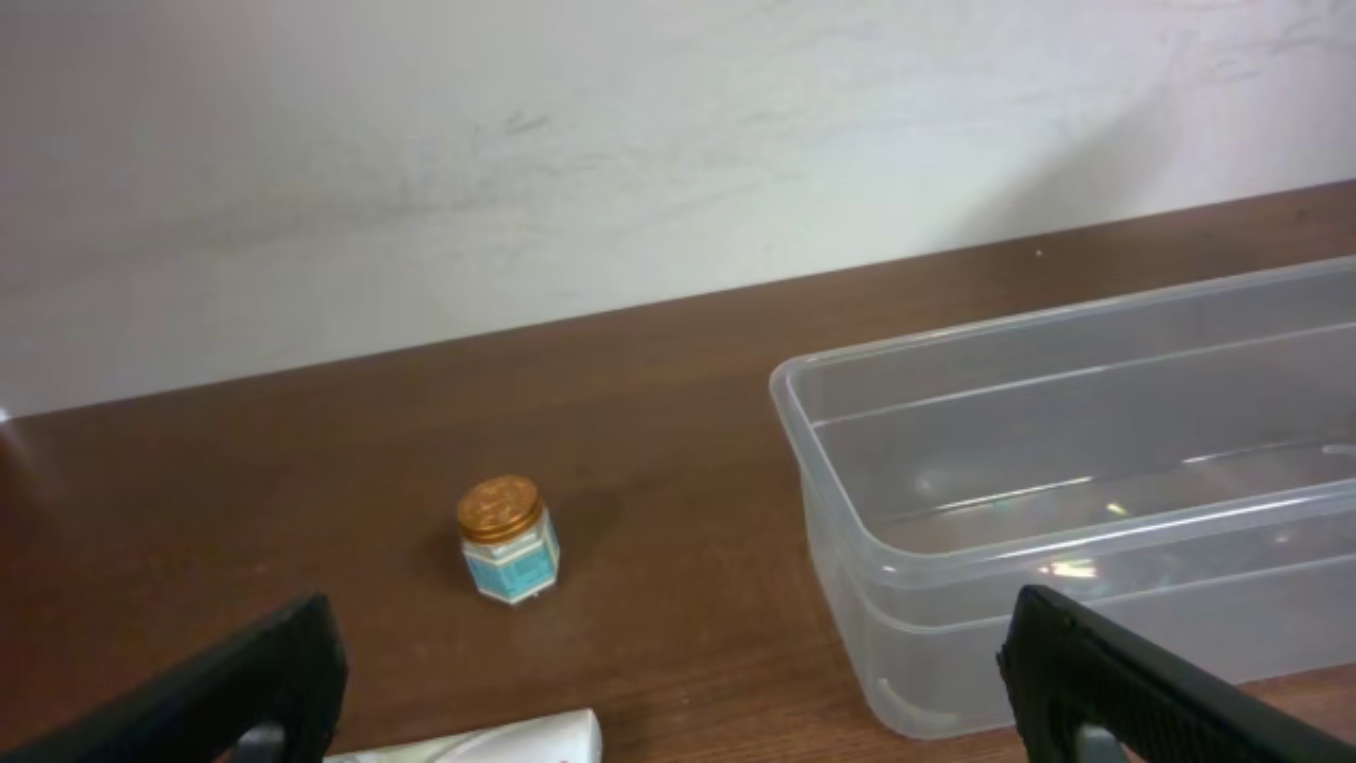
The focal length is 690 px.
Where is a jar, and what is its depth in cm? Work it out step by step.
Position in the image: (511, 549)
Opposite edges: (488, 482), (527, 597)
Span in the image = sqrt((527 - 488)^2 + (597 - 482)^2) = 121 px
True span: about 5.8 cm
Depth = focal length * true span / span in the image = 690 * 5.8 / 121 = 33.1 cm
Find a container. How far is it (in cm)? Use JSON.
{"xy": [1094, 448], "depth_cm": 34.0}
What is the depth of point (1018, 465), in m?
0.341
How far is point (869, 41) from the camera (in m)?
0.543
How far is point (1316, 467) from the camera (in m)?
0.337
